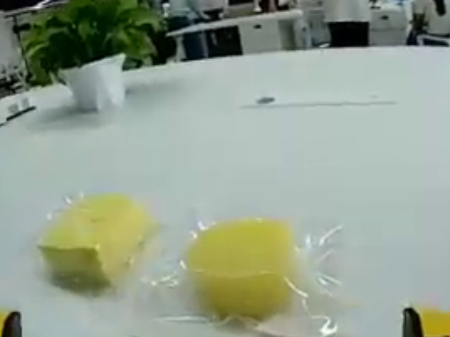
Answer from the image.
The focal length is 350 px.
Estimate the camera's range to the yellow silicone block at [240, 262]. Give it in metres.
0.233 metres
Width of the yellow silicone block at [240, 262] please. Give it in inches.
2.9 inches
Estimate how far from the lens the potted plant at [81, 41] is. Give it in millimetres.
766 millimetres
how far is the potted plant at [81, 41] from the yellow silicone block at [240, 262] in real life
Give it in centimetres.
71.8 centimetres
